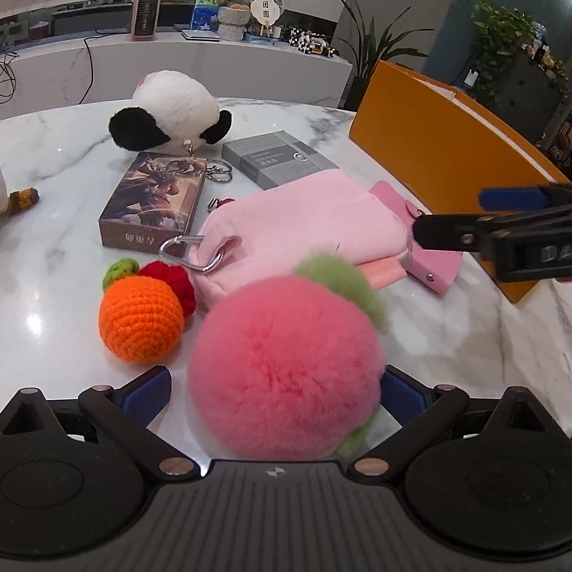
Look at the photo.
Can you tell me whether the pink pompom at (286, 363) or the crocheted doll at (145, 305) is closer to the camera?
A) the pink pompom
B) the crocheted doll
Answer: A
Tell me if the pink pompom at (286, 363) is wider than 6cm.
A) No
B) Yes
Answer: B
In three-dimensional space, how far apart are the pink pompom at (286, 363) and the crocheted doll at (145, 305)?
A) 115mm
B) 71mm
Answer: B
